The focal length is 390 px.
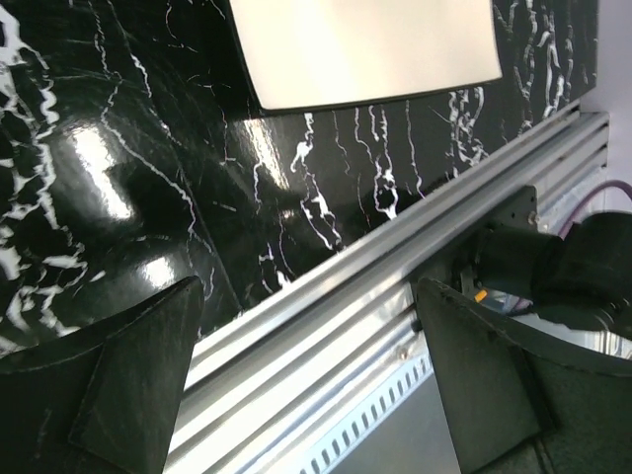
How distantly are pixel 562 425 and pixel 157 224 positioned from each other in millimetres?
189

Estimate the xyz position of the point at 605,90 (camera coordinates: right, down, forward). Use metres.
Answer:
(0.375, -0.195, 0.495)

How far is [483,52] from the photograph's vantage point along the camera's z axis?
0.284 meters

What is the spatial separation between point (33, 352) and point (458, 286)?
33.6 centimetres

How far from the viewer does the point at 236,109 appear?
21.3 centimetres

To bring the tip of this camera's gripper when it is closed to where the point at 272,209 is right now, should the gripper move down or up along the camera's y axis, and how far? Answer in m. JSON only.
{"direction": "up", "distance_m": 0.038}

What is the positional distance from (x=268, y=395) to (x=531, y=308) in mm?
231

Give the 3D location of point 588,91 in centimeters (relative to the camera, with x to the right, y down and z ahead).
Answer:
(33.0, -18.2, 46.5)

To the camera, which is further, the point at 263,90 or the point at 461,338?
the point at 263,90

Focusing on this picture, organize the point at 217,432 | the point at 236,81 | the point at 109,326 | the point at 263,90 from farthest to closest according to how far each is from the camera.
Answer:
1. the point at 217,432
2. the point at 236,81
3. the point at 263,90
4. the point at 109,326

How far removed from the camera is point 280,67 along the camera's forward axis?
0.630 feet

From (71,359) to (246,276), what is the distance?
16.5cm

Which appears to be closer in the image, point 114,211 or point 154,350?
point 154,350

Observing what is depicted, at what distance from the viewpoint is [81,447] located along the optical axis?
0.073 m

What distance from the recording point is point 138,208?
0.193 m

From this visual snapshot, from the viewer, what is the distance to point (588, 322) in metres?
0.273

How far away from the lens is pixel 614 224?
0.279 m

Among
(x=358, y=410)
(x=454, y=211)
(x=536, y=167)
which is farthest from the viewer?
(x=536, y=167)

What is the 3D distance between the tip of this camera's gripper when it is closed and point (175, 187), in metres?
0.102

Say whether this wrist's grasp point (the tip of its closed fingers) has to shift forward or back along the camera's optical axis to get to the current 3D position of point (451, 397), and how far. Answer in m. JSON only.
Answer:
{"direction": "back", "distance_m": 0.035}

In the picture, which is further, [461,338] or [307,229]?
[307,229]

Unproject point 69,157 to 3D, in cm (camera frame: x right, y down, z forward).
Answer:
(-11.2, -3.8, 17.2)

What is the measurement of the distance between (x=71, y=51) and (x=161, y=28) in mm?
42

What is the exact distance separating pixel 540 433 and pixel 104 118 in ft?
0.652

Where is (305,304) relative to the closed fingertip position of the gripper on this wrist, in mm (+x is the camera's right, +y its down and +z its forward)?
(-6, 25, 120)

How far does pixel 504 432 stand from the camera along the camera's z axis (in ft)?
0.273

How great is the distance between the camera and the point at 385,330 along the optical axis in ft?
1.066
